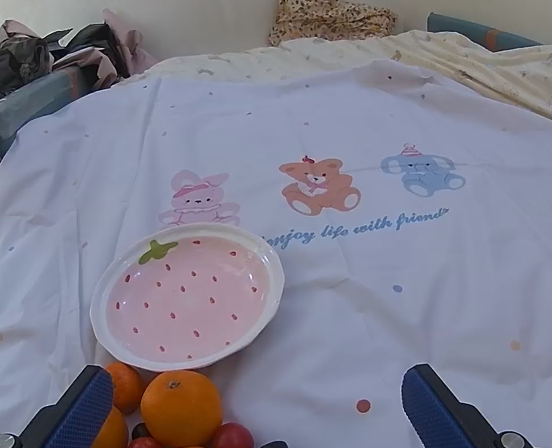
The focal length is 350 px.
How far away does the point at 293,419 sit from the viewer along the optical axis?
0.757 ft

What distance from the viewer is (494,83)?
0.698 metres

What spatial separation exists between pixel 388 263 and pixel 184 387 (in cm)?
23.6

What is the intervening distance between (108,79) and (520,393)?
115.7cm

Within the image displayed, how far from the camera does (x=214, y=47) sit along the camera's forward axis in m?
1.508

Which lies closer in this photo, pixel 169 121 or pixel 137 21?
pixel 169 121

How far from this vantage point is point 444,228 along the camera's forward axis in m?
0.384

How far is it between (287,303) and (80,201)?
372 mm

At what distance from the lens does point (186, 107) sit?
72.9 centimetres

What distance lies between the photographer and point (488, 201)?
0.413m

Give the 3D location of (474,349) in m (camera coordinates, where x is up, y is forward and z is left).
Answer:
(-0.103, 0.257, -0.174)

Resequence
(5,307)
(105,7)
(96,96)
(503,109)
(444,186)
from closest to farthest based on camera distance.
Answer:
(5,307), (444,186), (503,109), (96,96), (105,7)

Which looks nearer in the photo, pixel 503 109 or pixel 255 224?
pixel 255 224

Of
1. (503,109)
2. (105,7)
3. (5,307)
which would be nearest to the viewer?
(5,307)

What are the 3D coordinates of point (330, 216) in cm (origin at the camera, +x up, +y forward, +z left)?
(1.0, 42.6, -6.5)

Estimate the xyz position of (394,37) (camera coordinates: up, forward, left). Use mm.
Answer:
(731, 1176, -459)

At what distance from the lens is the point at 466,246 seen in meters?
0.354

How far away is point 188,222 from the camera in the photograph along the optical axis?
450 millimetres

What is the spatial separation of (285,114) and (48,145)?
45.9 centimetres

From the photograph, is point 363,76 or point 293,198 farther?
point 363,76

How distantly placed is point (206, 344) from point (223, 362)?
28 millimetres

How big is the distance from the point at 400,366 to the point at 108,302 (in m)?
0.287

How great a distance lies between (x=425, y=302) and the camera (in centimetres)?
30.7
